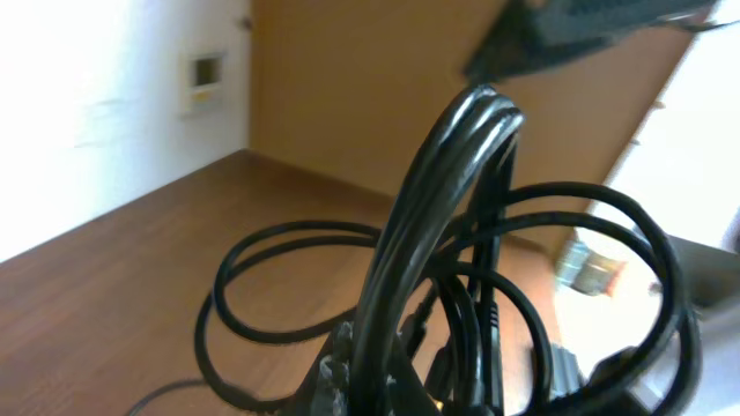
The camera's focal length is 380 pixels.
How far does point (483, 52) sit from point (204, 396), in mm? Approximately 438 mm.
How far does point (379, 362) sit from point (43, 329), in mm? Approximately 548 mm.
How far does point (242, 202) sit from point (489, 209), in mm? Approximately 712 mm.
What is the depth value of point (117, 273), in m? Depth: 0.540 m.
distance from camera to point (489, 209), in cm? Estimated at 13.0 cm.
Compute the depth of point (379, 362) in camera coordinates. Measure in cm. It's about 7.2 cm away.
